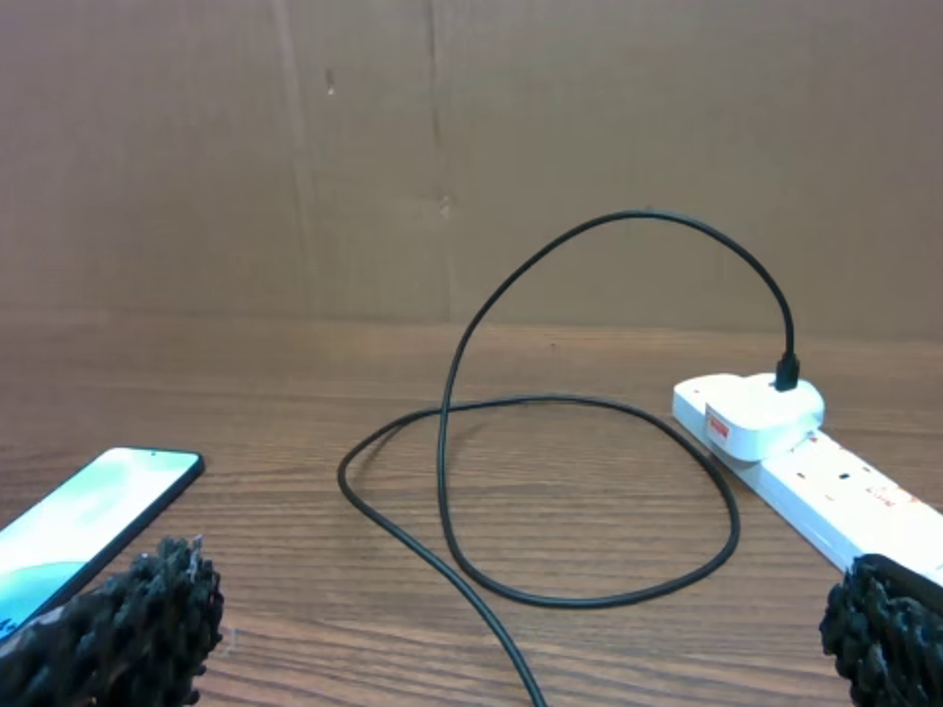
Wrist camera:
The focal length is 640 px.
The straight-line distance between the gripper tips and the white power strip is 30.3 cm.
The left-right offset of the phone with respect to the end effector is 27.2 cm left.
